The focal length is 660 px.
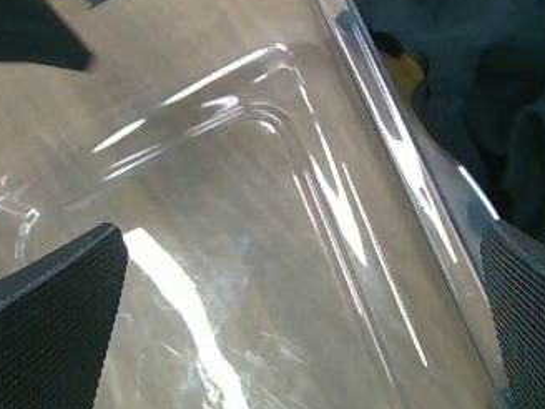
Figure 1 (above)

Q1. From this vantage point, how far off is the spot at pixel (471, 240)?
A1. 10.0 inches

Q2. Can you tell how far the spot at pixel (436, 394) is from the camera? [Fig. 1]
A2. 12.6 inches

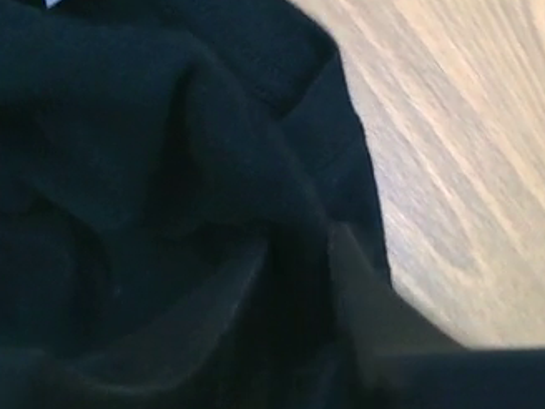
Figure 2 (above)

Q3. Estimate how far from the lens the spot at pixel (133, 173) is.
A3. 6.6 inches

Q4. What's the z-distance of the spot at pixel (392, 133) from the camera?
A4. 8.1 inches

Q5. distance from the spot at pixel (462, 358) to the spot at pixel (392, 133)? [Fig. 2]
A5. 7.0 inches

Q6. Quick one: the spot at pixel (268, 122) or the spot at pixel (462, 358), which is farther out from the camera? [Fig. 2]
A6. the spot at pixel (268, 122)

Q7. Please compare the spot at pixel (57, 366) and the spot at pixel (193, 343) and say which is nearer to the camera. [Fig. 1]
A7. the spot at pixel (57, 366)

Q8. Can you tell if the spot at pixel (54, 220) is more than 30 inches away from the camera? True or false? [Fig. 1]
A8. false

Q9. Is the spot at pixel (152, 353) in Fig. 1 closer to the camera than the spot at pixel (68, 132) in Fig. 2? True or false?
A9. false

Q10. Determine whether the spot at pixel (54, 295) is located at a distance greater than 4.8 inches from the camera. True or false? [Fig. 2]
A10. true

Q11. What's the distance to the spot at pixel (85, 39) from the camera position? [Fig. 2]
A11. 6.3 inches

